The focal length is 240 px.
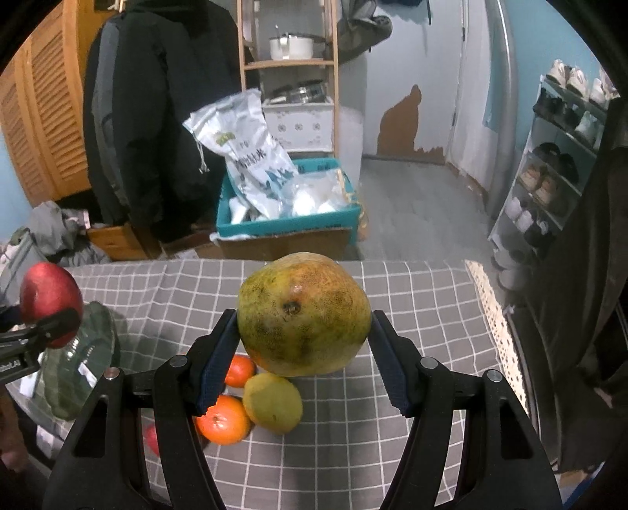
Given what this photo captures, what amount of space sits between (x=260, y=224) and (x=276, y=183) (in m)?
0.126

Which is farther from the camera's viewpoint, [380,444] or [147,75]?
[147,75]

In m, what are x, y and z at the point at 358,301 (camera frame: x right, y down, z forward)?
(0.023, 0.020, 0.098)

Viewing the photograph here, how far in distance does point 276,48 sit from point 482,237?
1.239 meters

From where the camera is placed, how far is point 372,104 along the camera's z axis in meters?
1.312

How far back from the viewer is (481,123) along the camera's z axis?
1.102 metres

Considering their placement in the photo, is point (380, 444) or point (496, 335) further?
point (496, 335)

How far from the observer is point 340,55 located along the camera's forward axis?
2.004 feet

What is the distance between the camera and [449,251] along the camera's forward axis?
0.942 m

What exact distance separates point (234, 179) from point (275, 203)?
123 mm

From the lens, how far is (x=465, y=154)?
134.1 centimetres

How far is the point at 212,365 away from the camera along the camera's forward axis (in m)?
0.073

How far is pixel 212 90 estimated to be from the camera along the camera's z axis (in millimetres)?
529

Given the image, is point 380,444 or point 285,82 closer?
point 380,444

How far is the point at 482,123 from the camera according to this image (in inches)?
42.87

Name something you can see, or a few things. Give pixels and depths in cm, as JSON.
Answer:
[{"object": "yellow pear", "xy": [273, 402], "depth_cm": 22.4}, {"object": "green-brown pear", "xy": [304, 314], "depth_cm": 8.3}]

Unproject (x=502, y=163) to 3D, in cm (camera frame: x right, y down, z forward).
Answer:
(109.1, -49.8, 91.9)

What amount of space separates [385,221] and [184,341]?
39.21 inches
